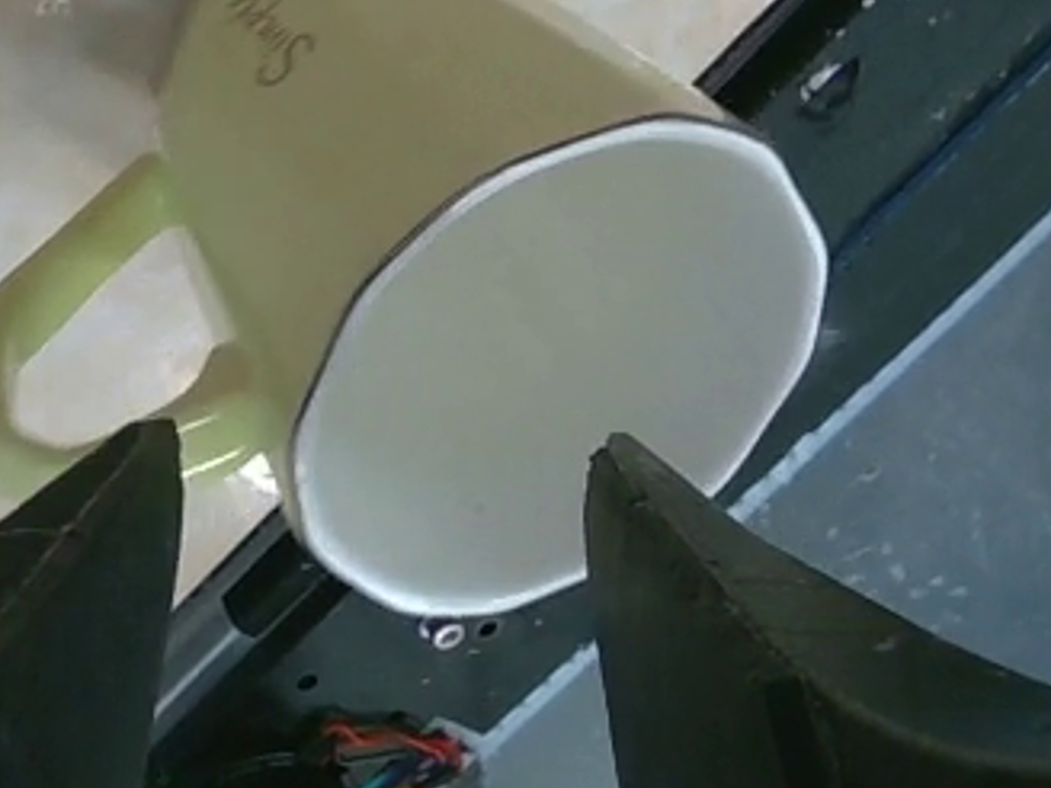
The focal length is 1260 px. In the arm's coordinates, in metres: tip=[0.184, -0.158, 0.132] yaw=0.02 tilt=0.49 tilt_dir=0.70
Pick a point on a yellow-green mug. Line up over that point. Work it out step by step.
Yellow-green mug: at (347, 200)
Going straight down, the gripper lands at: (348, 421)
Offset right in the picture ≈ 0.004 m
Offset up in the picture ≈ 0.024 m
Picture right, in the arm's axes = (cos(yaw), sin(yaw)) = (cos(0.02), sin(0.02)) = (1.000, 0.020)
Picture up, in the arm's axes = (-sin(yaw), cos(yaw)) = (-0.020, 1.000)
Move = offset right × picture right + offset up × picture up = 0.004 × (1.000, 0.020) + 0.024 × (-0.020, 1.000) = (0.004, 0.024) m
New position = tip + move = (0.184, -0.158) + (0.004, 0.024) = (0.188, -0.134) m
Length of the move = √(0.004² + 0.024²) = 0.024 m
Lined up before moving (within 0.02 m)? 0.024 ≥ 0.02, so no
